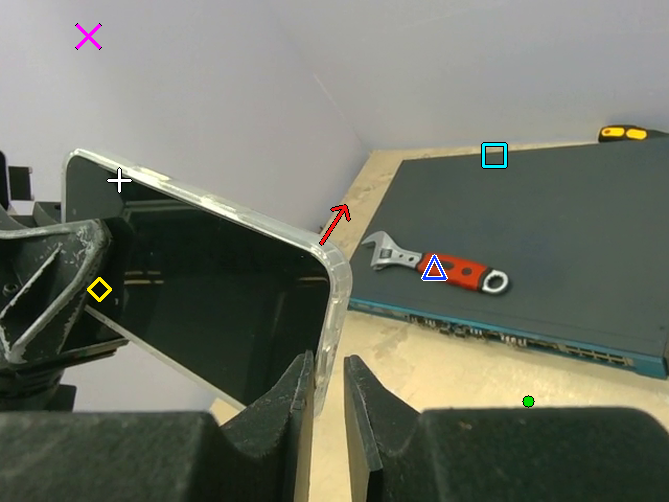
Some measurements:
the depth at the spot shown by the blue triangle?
61.6 cm
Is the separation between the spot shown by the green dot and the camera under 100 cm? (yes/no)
yes
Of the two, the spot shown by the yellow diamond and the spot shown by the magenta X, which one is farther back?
the spot shown by the magenta X
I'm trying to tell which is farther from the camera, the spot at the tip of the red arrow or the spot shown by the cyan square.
the spot at the tip of the red arrow
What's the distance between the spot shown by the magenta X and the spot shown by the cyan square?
61.3 cm
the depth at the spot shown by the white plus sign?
18.5 cm
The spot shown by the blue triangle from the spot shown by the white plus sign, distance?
48.9 cm
